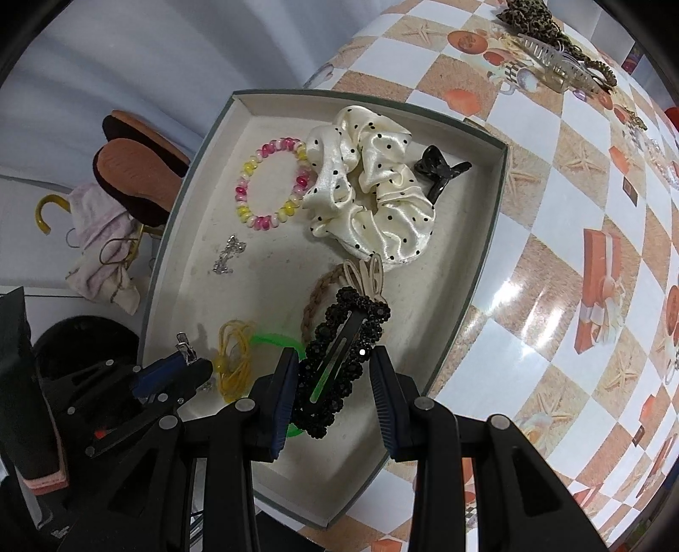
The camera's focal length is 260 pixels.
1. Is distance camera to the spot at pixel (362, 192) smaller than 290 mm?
Yes
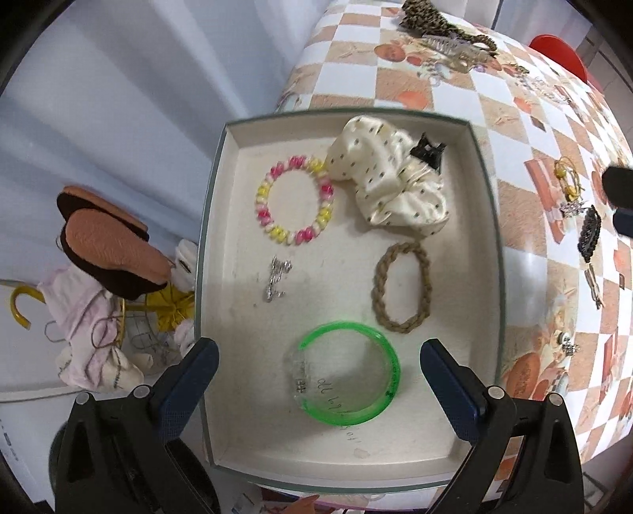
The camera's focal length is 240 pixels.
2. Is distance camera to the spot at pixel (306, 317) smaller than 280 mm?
Yes
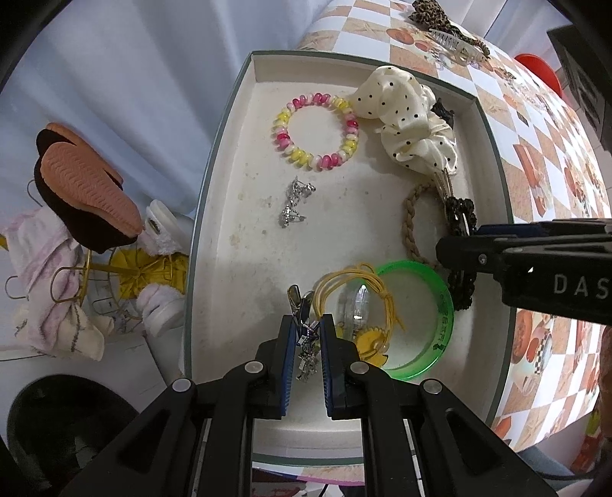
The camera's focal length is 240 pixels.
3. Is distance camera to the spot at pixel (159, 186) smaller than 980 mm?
Yes
